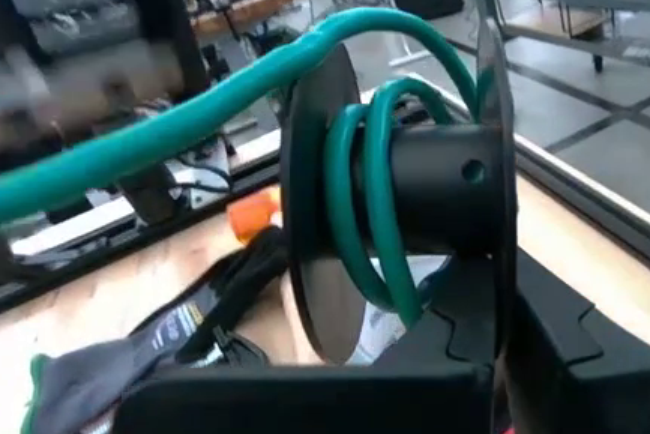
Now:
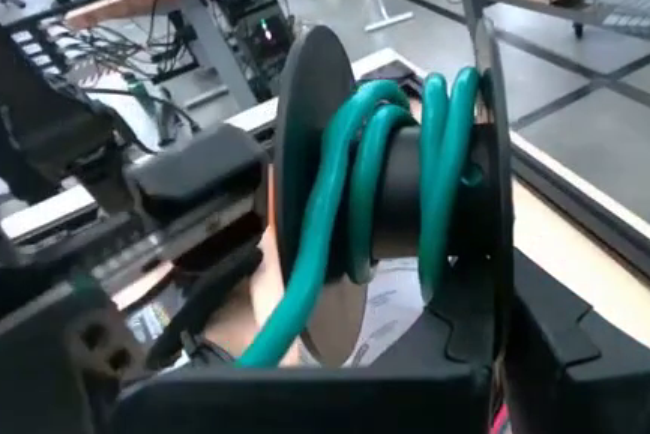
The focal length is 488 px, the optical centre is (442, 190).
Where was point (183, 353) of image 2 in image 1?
[216, 347]
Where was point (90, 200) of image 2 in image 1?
[130, 210]
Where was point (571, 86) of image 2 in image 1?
[592, 118]
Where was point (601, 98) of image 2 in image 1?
[622, 130]
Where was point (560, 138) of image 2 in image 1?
[581, 169]
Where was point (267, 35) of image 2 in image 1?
hidden
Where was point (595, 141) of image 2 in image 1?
[616, 172]
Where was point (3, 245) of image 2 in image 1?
moved
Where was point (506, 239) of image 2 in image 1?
on the gripper
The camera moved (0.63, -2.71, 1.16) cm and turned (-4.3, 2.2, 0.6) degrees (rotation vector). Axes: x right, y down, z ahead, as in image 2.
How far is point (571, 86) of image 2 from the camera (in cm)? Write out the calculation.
Same point in image 1: (592, 118)
Lens distortion: small
Corrected for the turn = (592, 118) rotated by (4.3, -2.2, -0.6) degrees = (573, 80)
Parallax in y = 80 - 86 = -6 px, too small to triangulate
Depth: about 212.0 cm
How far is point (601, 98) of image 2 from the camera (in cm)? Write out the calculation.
Same point in image 1: (622, 130)
Lens distortion: small
Corrected for the turn = (622, 130) rotated by (4.3, -2.2, -0.6) degrees = (602, 92)
Parallax in y = 92 - 98 = -6 px, too small to triangulate
Depth: about 198.8 cm
